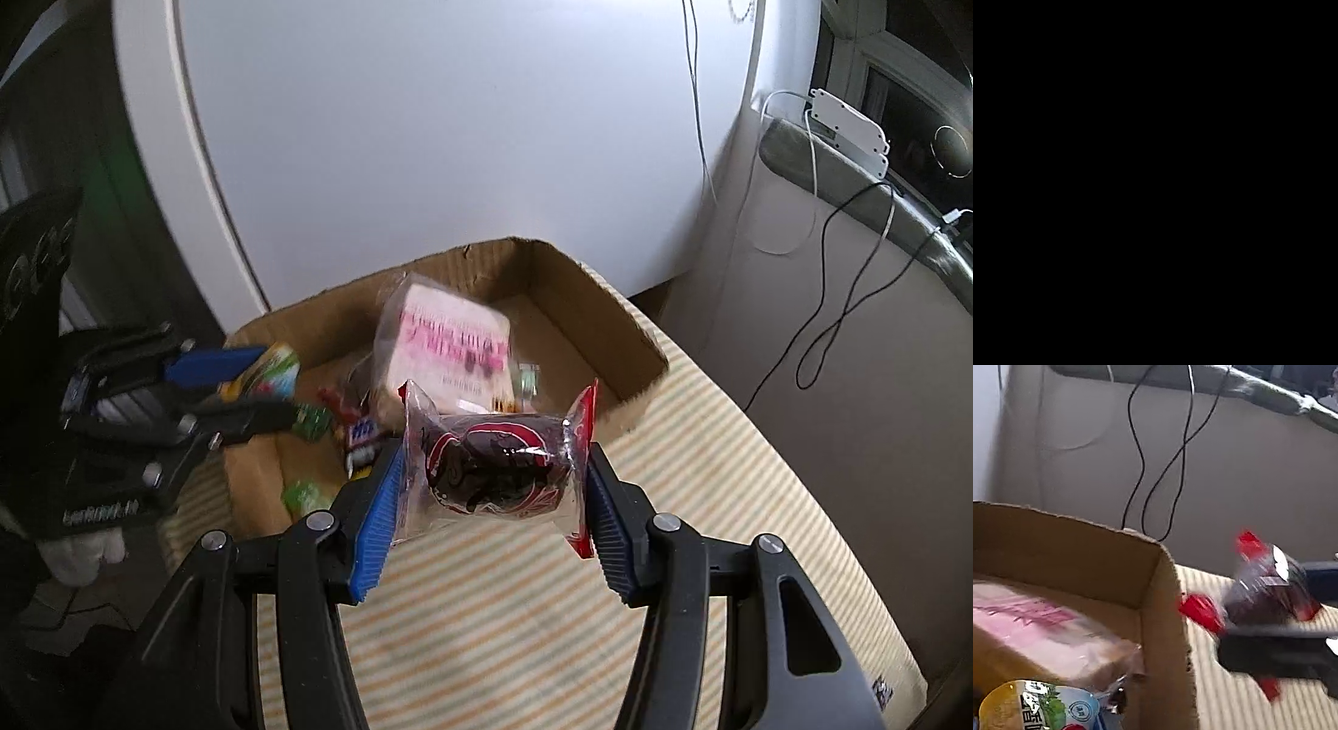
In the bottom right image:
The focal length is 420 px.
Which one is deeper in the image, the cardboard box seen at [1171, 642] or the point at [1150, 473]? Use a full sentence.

Ranking the point at [1150, 473] and the cardboard box seen at [1171, 642] by depth, the farther comes out as the point at [1150, 473].

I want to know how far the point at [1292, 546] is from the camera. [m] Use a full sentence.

The estimated depth of the point at [1292, 546] from the camera is 0.788m.

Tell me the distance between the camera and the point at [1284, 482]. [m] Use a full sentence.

As far as I can tell, the point at [1284, 482] is 0.724m from the camera.

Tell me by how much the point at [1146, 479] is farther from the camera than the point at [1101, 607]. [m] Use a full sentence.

The extra depth of the point at [1146, 479] over the point at [1101, 607] is 0.386m.

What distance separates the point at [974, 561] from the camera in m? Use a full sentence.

From the lens, the point at [974, 561] is about 0.307m away.

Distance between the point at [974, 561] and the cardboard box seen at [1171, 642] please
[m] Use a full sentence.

The distance separating the point at [974, 561] and the cardboard box seen at [1171, 642] is roughly 0.170m.

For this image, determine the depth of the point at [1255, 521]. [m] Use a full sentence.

In camera coordinates, the point at [1255, 521] has a depth of 0.756m.

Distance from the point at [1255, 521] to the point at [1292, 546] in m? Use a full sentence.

Between the point at [1292, 546] and the point at [1255, 521], the distance is 0.099m.

